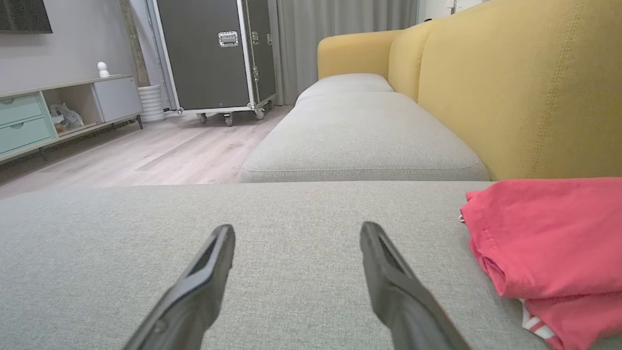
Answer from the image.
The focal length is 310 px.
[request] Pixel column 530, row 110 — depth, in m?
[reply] ~0.586 m
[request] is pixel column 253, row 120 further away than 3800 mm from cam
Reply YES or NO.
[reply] NO
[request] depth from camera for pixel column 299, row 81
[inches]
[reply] ~147.4 in
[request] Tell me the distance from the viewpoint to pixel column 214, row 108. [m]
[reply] ~2.793 m
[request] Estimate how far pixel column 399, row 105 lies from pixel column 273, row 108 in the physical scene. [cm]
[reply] ~255.3 cm
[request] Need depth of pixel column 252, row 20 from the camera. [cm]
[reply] ~274.1 cm
